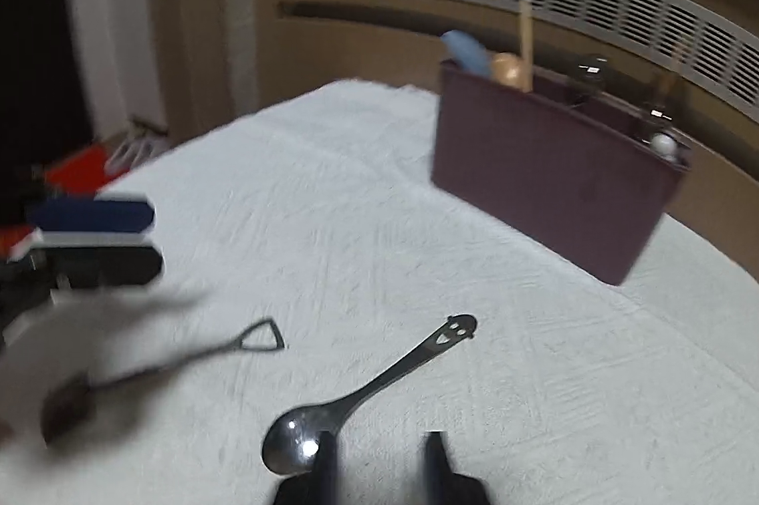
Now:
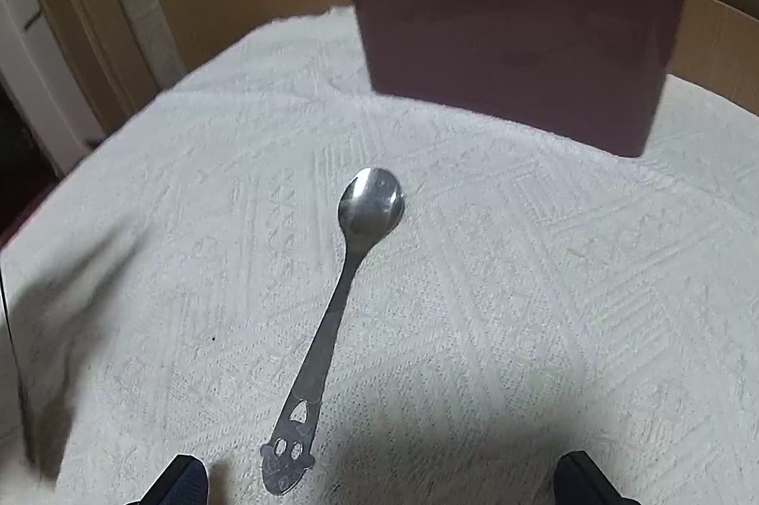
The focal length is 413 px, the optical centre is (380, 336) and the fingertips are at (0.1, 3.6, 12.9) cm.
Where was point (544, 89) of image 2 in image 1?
[562, 221]
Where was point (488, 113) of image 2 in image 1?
[515, 227]
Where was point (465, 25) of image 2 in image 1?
[520, 159]
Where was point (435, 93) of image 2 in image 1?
[479, 201]
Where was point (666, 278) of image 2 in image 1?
[612, 377]
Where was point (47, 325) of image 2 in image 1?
[125, 304]
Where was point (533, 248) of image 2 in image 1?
[523, 338]
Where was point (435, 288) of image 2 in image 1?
[451, 351]
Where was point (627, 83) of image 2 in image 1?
[624, 232]
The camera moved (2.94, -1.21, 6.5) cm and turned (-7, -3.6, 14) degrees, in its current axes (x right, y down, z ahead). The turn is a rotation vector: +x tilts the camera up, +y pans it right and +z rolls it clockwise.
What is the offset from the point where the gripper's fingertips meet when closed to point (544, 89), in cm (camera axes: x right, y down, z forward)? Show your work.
Match in image 1: (562, 221)
Lens distortion: too large to triangulate
Depth by eye ≈ 17.4 cm
Right of the camera ≈ 8.5 cm
Down from the camera ≈ -12.8 cm
From the fingertips = (right, down, depth) - fingertips = (8.5, -12.8, 17.4) - (0.1, 3.6, 12.9) = (8.4, -16.4, 4.5) cm
Would closing now pinch that exact spot? no
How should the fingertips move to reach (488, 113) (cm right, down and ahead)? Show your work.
Match in image 1: (515, 227)
Lens distortion: too large to triangulate
Depth by eye ≈ 20.6 cm
Right of the camera ≈ 6.2 cm
Down from the camera ≈ -12.7 cm
From the fingertips = (right, down, depth) - fingertips = (6.2, -12.7, 20.6) - (0.1, 3.6, 12.9) = (6.1, -16.3, 7.7) cm
Would closing now pinch that exact spot? no
